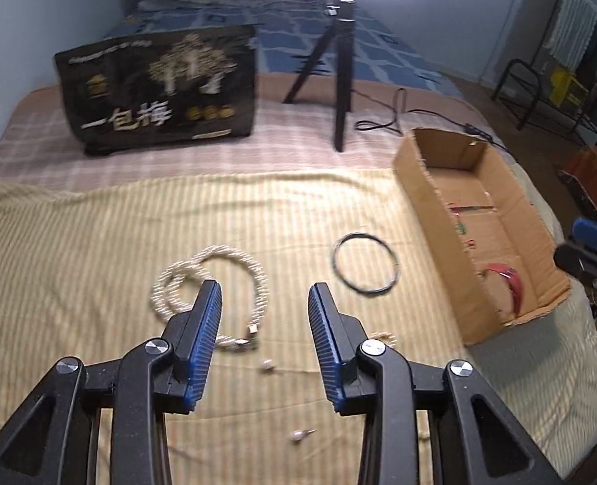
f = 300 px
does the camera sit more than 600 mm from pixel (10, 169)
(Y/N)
N.
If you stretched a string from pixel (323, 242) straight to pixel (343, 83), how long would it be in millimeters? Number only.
210
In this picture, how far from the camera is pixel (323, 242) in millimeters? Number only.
300
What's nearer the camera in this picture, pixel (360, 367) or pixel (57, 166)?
pixel (360, 367)
